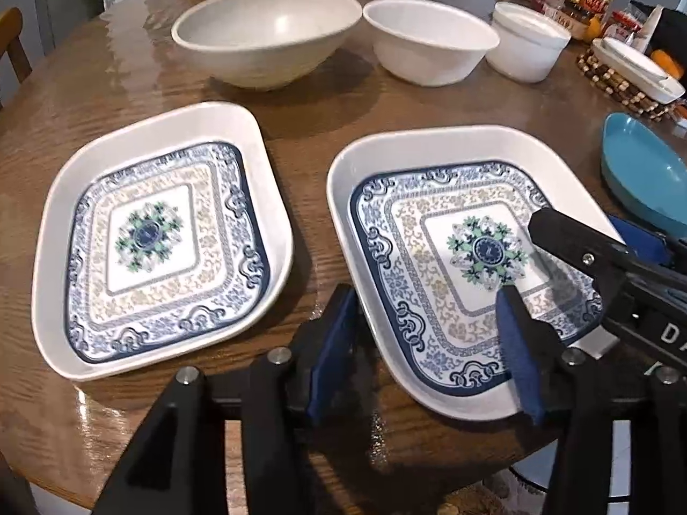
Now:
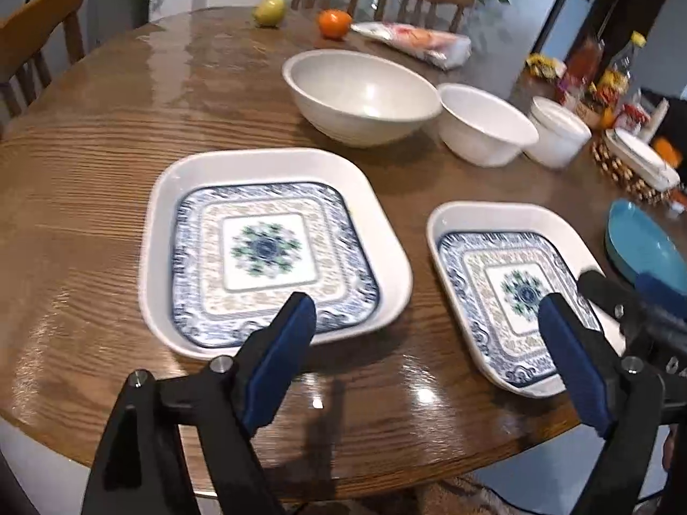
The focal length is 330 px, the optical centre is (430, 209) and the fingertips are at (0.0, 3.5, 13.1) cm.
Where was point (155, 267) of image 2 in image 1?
[47, 279]
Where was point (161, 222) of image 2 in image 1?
[56, 227]
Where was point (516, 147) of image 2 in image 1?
[471, 58]
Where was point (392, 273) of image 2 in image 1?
[276, 245]
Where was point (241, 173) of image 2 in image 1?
[134, 151]
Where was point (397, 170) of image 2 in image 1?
[326, 104]
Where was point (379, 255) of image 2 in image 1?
[266, 221]
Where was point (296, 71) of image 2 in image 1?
[191, 23]
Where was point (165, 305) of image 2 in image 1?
[62, 319]
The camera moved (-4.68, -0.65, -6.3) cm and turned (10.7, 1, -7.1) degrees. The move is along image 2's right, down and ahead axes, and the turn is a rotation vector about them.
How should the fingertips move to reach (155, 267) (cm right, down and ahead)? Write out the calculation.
In image 1: (47, 279)
Lens distortion: too large to triangulate
Estimated depth ≈ 12.8 cm
Right of the camera ≈ -14.7 cm
Down from the camera ≈ 3.1 cm
Offset = (right, down, depth) - fingertips = (-14.7, 3.1, 12.8) - (0.0, 3.5, 13.1) = (-14.7, -0.4, -0.3) cm
Between the fingers? no
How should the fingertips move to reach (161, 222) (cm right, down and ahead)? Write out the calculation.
In image 1: (56, 227)
Lens distortion: too large to triangulate
Estimated depth ≈ 14.8 cm
Right of the camera ≈ -16.1 cm
Down from the camera ≈ 0.8 cm
Offset = (right, down, depth) - fingertips = (-16.1, 0.8, 14.8) - (0.0, 3.5, 13.1) = (-16.1, -2.7, 1.7) cm
Between the fingers? no
